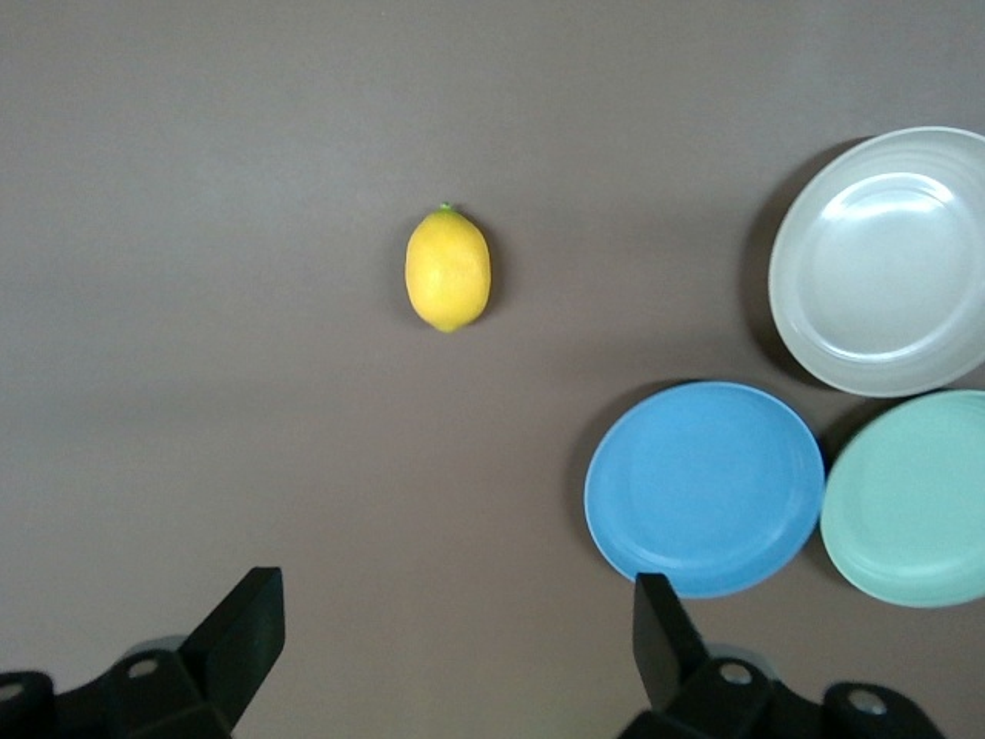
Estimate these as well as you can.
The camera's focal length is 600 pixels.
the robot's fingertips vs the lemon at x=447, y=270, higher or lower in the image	lower
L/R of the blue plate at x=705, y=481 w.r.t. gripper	right
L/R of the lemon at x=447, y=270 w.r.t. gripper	left
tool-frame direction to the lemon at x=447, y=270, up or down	up
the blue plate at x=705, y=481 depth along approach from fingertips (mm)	345
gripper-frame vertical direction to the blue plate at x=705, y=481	down
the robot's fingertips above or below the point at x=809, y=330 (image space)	below
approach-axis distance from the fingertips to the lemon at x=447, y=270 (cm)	26.4
